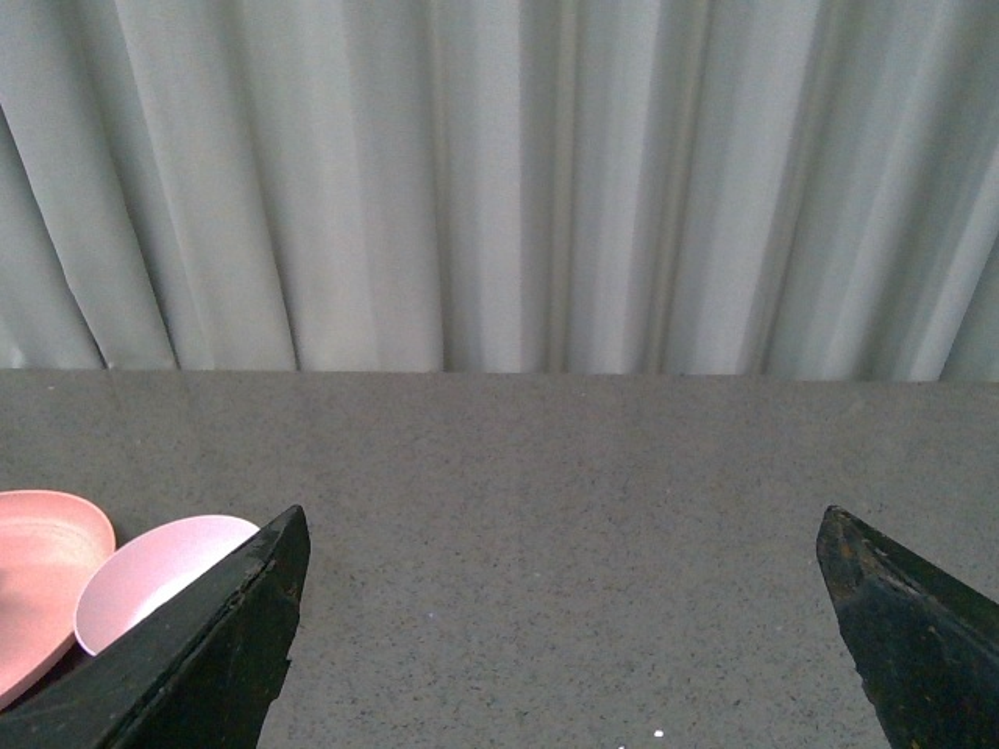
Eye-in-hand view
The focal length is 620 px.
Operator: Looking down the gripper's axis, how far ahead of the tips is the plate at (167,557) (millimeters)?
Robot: 243 mm forward.
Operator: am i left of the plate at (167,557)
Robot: no
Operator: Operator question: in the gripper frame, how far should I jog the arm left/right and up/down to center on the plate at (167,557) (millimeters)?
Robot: 248 mm left and 261 mm down.
